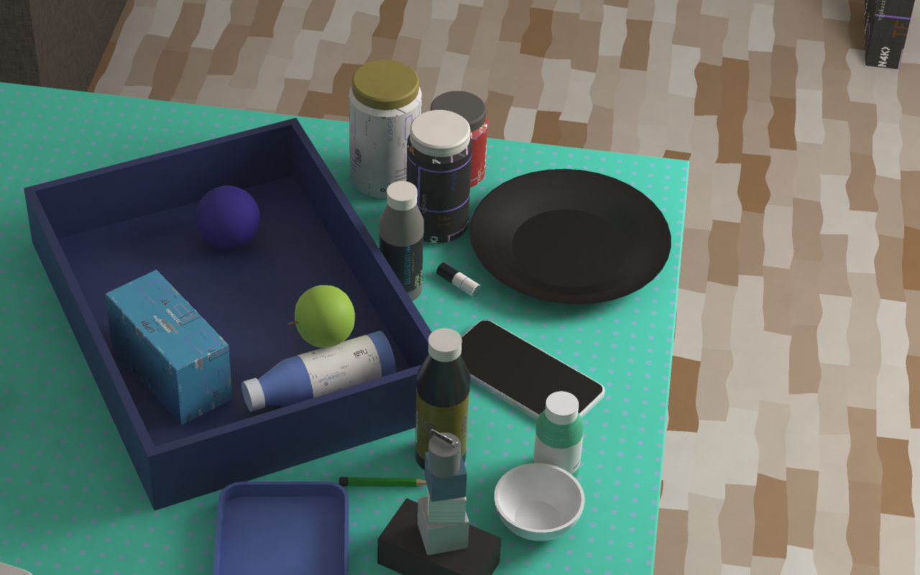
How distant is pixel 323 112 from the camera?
3.41 metres

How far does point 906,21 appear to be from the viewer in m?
3.48

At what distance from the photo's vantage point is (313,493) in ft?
6.13

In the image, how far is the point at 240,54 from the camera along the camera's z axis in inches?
138.69

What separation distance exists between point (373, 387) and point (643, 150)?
5.161 feet

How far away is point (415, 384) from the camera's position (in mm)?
1901

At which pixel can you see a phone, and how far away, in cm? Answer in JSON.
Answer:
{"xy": [522, 371], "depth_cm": 199.2}

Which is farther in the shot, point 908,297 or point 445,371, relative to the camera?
point 908,297

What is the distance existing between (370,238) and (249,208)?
0.14 meters

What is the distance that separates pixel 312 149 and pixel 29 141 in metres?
0.34

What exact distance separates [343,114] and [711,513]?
1.02 meters

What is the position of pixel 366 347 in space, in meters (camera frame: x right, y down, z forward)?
(-0.091, 0.058, 1.949)

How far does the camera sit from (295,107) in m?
3.42

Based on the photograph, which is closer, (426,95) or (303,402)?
(303,402)

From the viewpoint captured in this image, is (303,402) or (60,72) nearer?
(303,402)

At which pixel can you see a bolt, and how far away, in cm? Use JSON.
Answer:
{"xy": [445, 438], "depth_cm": 170.9}

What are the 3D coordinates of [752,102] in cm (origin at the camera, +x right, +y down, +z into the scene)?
(50.5, -32.0, 347.2)

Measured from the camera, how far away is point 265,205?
2166mm

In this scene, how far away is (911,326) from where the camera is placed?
3083 mm
